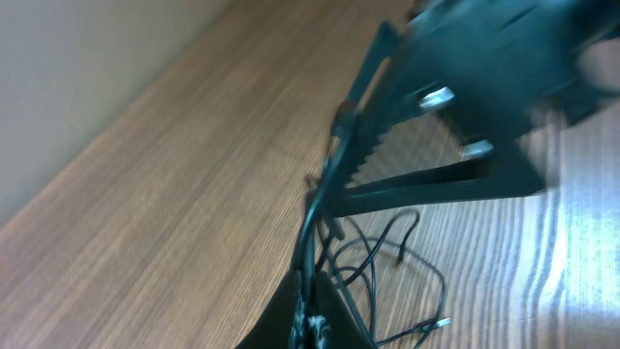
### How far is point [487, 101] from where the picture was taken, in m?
~0.092 m

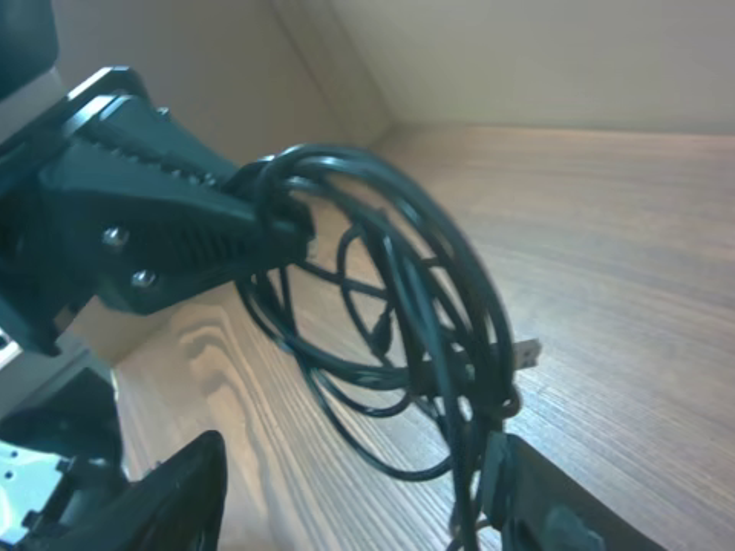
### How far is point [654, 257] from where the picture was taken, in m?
~0.488 m

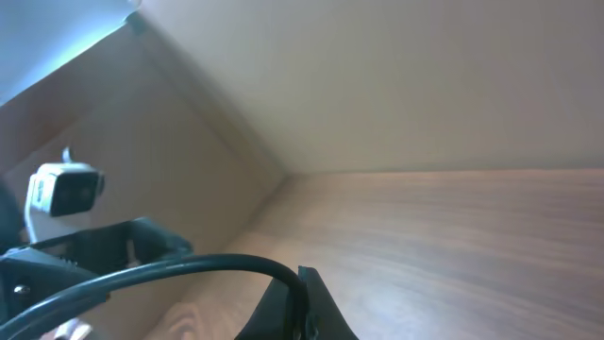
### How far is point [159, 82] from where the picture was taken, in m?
~0.990 m

